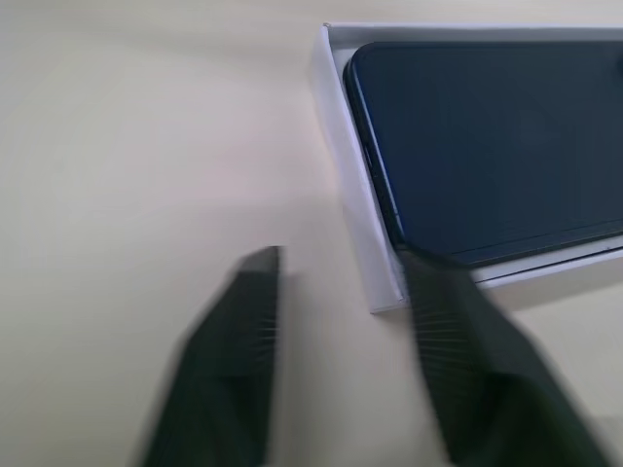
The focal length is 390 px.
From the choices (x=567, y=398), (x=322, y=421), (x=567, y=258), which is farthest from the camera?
(x=567, y=258)

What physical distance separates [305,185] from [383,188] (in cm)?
2.6

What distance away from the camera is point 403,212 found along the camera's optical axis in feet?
0.351

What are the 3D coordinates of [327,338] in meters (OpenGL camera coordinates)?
(0.006, -0.029, -0.107)

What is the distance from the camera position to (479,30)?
138 millimetres

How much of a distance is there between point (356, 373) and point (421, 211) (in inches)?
1.90

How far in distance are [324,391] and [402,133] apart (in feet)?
0.250

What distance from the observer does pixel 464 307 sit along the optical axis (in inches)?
2.65

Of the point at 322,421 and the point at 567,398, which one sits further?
the point at 322,421

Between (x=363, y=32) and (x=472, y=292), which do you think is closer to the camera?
(x=472, y=292)

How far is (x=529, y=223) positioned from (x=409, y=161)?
1.66 inches

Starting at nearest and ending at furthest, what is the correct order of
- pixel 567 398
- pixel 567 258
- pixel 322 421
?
pixel 567 398 < pixel 322 421 < pixel 567 258

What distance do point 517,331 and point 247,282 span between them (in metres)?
0.050

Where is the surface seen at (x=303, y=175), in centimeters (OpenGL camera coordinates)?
(-0.1, 1.9, -12.5)

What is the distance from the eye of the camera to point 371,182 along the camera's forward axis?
0.366 feet

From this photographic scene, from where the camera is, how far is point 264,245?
0.113 meters

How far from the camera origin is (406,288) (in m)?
0.086

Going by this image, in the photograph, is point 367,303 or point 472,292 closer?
point 472,292

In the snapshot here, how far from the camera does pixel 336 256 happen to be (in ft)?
0.383

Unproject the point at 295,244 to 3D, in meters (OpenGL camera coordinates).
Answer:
(-0.003, -0.003, -0.116)

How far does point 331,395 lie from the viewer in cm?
10.0

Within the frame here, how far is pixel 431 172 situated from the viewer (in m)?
0.113

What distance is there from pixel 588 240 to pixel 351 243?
0.249 ft
